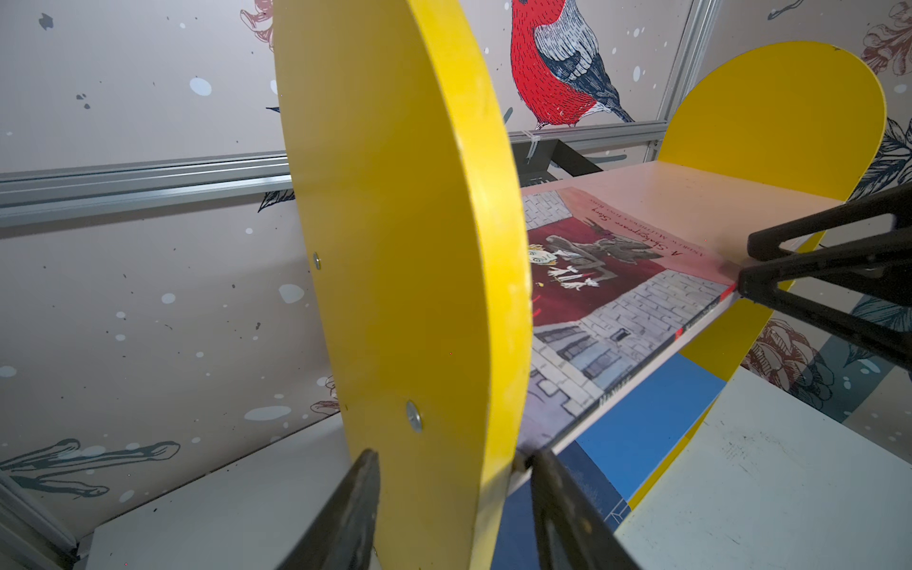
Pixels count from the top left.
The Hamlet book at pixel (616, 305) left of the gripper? no
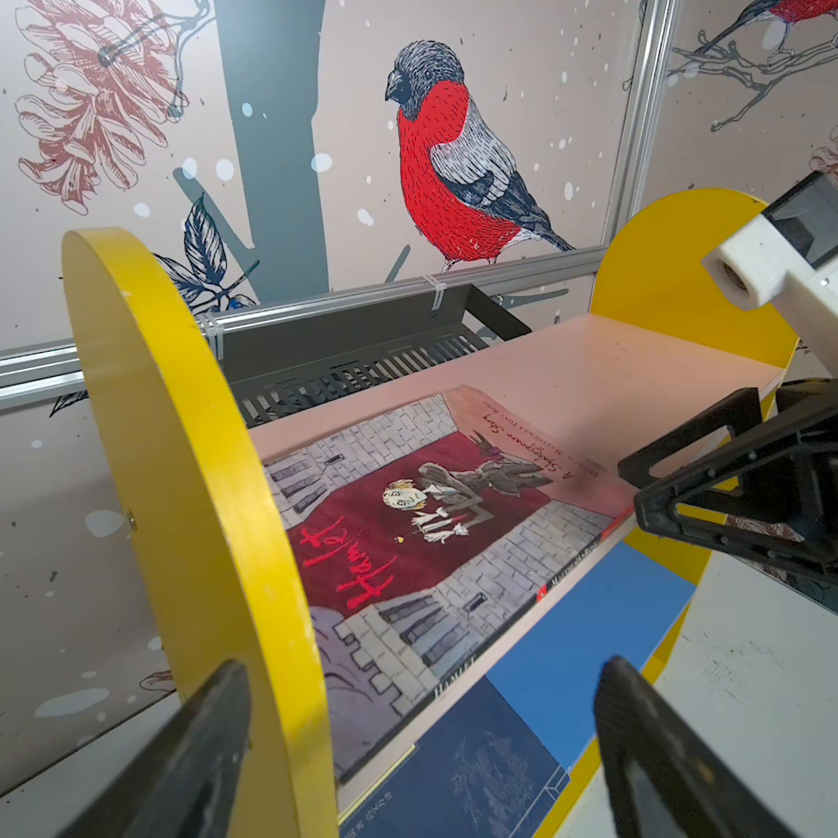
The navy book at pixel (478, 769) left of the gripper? no
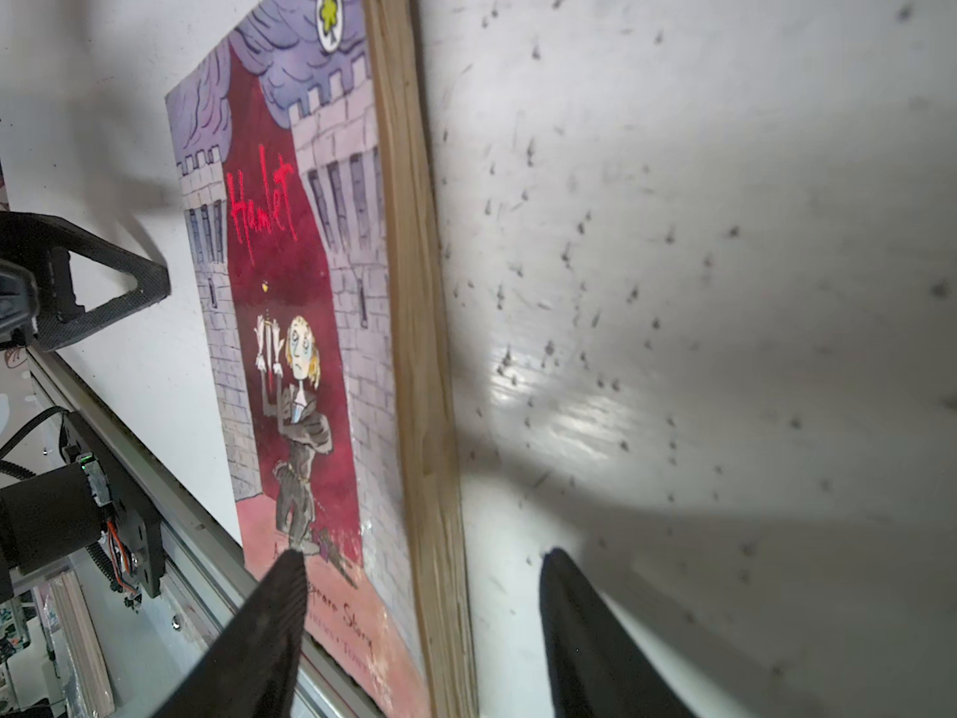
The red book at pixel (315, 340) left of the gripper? yes
